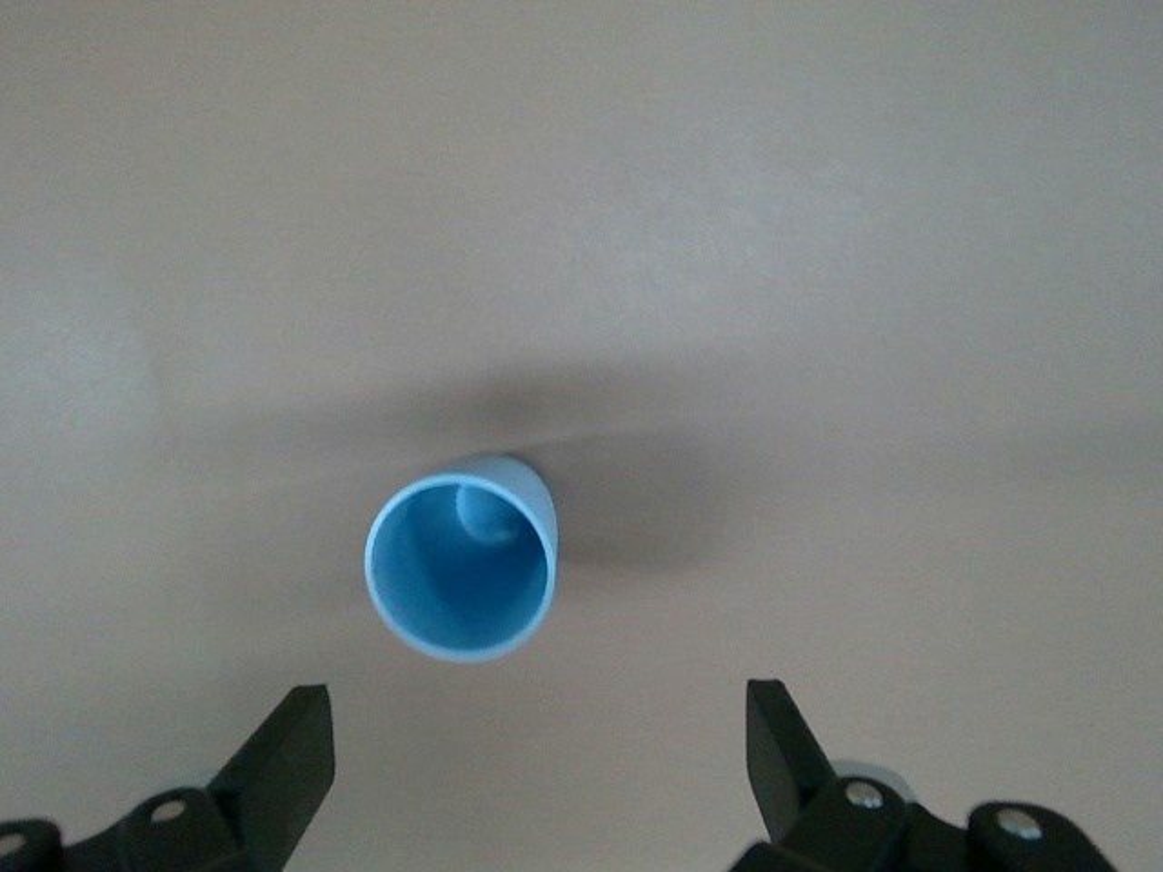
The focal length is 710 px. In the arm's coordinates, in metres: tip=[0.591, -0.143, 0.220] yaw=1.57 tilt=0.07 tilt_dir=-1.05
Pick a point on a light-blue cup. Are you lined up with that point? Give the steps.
Light-blue cup: pixel (462, 545)
Where the gripper would land: (587, 485)
Offset right in the image: about -0.068 m
Offset up in the image: about -0.032 m
Image right, in the arm's axes = (cos(yaw), sin(yaw)) = (cos(1.57), sin(1.57)) = (0.001, 1.000)
Image up, in the arm's axes = (-sin(yaw), cos(yaw)) = (-1.000, 0.001)
Move = offset right * image right + offset up * image up = -0.068 * (0.001, 1.000) + (-0.032) * (-1.000, 0.001) = (0.032, -0.068) m
Goal = tip + move = (0.591, -0.143) + (0.032, -0.068) = (0.623, -0.211) m
Length of the move = sqrt(0.032^2 + (-0.068)^2) = 0.075 m
Lined up (within 0.02 m)? 0.075 >= 0.02, so no
